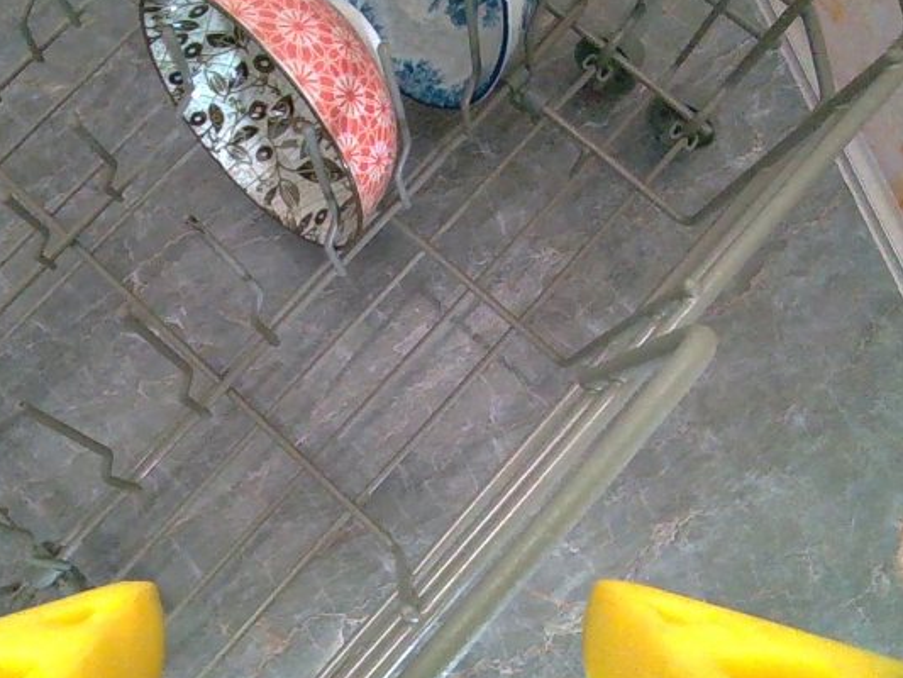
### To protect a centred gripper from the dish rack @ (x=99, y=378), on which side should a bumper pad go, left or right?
left

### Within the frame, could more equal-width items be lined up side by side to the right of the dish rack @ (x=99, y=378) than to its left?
yes

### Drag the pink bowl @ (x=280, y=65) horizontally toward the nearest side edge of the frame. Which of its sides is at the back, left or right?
right

